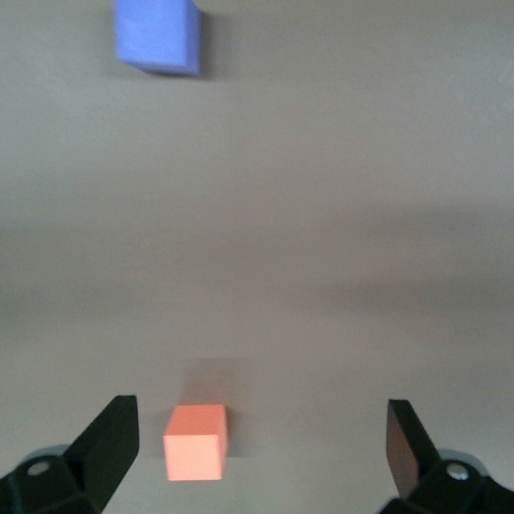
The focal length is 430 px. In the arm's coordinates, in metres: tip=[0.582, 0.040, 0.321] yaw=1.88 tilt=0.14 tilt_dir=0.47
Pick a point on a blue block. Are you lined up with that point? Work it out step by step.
Blue block: pixel (156, 25)
Spot straight below the gripper: (275, 235)
Error right in the image ≈ -0.097 m
Error up in the image ≈ 0.198 m
Image right, in the arm's axes = (cos(yaw), sin(yaw)) = (cos(1.88), sin(1.88)) = (-0.304, 0.953)
Image up, in the arm's axes = (-sin(yaw), cos(yaw)) = (-0.953, -0.304)
Move = error right · image right + error up · image up = -0.097 · (-0.304, 0.953) + 0.198 · (-0.953, -0.304) = (-0.159, -0.153) m
New position = tip + move = (0.582, 0.040) + (-0.159, -0.153) = (0.423, -0.113) m
Distance to move = √((-0.159)² + (-0.153)²) = 0.221 m
Lined up (within 0.02 m)? 0.221 ≥ 0.02, so no
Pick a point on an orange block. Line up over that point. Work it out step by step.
Orange block: pixel (195, 437)
Spot straight below the gripper: (275, 235)
Error right in the image ≈ -0.095 m
Error up in the image ≈ -0.225 m
Image right, in the arm's axes = (cos(yaw), sin(yaw)) = (cos(1.88), sin(1.88)) = (-0.304, 0.953)
Image up, in the arm's axes = (-sin(yaw), cos(yaw)) = (-0.953, -0.304)
Move = error right · image right + error up · image up = -0.095 · (-0.304, 0.953) + (-0.225) · (-0.953, -0.304) = (0.243, -0.022) m
New position = tip + move = (0.582, 0.040) + (0.243, -0.022) = (0.825, 0.018) m
Distance to move = √(0.243² + (-0.022)²) = 0.244 m
Already lined up (within 0.02 m)? 0.244 ≥ 0.02, so no
